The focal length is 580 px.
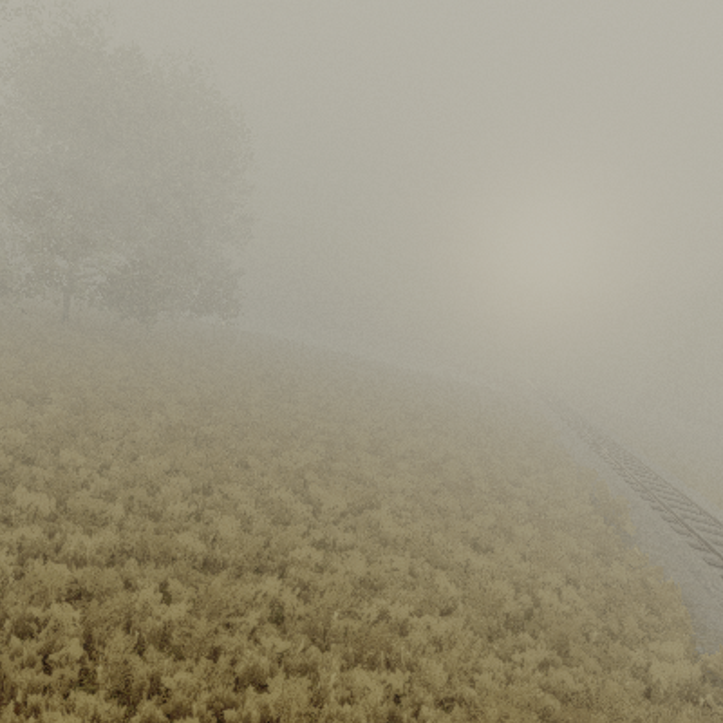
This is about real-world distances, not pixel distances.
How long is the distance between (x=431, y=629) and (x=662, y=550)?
32.8 ft

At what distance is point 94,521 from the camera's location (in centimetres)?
1007

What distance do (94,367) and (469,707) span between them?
19349 mm

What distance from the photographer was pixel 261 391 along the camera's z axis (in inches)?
958

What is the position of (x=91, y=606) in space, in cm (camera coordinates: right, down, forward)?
(-346, 313, 708)

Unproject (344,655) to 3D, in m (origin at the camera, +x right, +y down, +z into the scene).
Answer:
(-0.27, 4.25, 8.20)

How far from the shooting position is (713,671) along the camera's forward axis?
1013cm

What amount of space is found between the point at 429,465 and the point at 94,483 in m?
10.7

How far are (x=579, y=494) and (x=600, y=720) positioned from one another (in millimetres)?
13013

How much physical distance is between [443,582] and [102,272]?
993 inches

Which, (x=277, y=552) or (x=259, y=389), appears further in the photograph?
(x=259, y=389)

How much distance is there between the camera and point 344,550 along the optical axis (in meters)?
11.9

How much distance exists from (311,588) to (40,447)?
7.54 meters

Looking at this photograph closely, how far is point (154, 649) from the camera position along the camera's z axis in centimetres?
742

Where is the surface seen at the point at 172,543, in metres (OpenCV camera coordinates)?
(-3.13, 3.01, 9.26)

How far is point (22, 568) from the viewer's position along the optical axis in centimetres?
823

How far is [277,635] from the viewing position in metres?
8.03

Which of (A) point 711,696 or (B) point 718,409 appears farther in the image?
(B) point 718,409

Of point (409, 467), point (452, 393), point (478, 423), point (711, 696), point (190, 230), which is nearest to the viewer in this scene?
point (711, 696)

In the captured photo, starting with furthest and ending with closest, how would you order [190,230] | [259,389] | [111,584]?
[190,230] → [259,389] → [111,584]

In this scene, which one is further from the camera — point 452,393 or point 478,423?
point 452,393

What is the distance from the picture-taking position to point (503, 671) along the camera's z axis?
8553 mm
